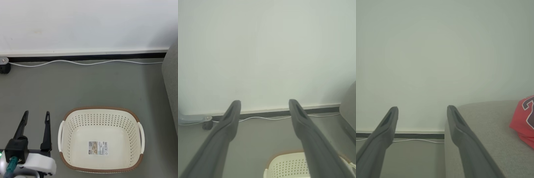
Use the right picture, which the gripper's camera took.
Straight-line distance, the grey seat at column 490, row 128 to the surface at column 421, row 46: 43 centimetres.
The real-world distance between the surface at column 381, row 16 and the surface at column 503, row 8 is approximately 48 centimetres.
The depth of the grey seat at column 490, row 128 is 36 centimetres.
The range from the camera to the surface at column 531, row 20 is 54 centimetres.
